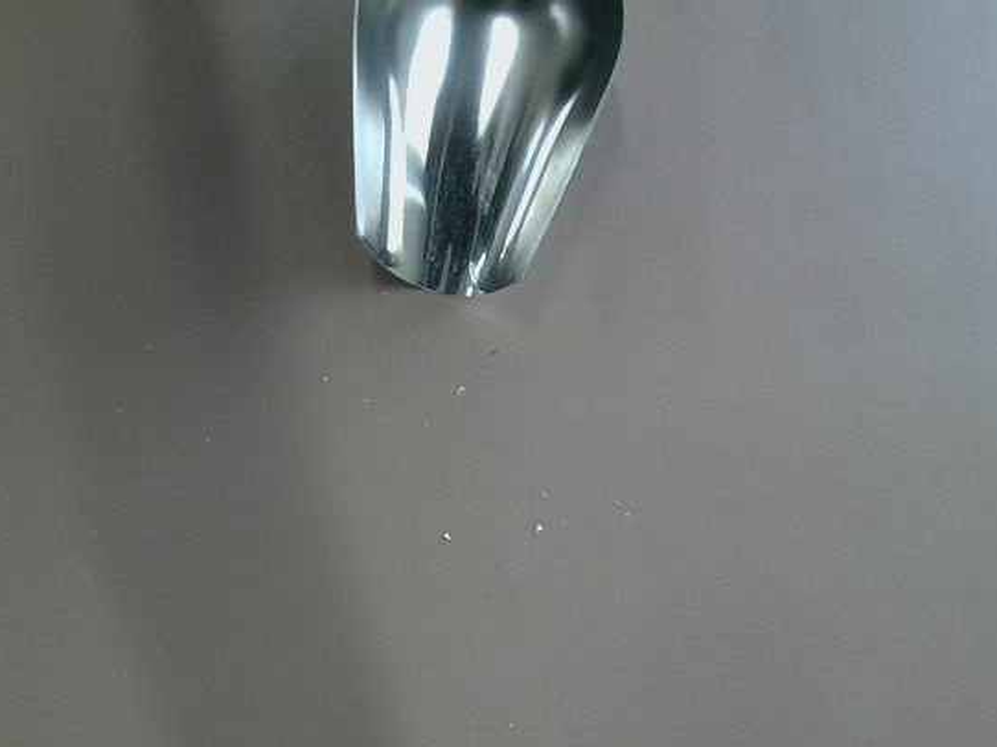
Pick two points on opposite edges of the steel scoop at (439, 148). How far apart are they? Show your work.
Real span: about 8.5 cm
Edges: (354, 148), (582, 148)
Span in the image = 582 - 354 = 228 px
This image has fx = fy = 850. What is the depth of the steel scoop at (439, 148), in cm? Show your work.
Distance from the camera = focal length * real span / span in the image = 850 * 8.5 / 228 = 31.7 cm
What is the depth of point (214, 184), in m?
0.341
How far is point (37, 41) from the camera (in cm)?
33.2
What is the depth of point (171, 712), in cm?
36.0
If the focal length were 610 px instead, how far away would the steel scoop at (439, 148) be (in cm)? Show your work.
Distance from the camera = focal length * real span / span in the image = 610 * 8.5 / 228 = 22.7 cm
